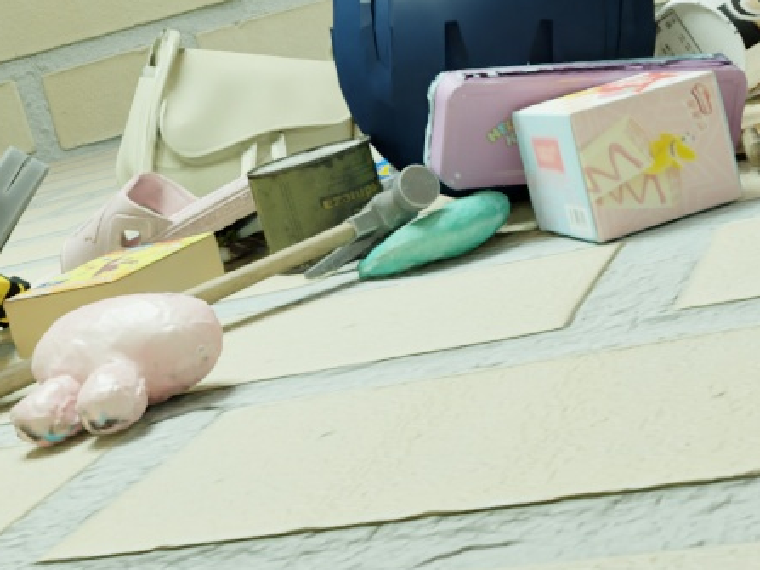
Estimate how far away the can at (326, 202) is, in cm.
108.5
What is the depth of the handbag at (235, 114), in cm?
142.6
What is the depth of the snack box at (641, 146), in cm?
92.1
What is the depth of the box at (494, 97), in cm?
99.1
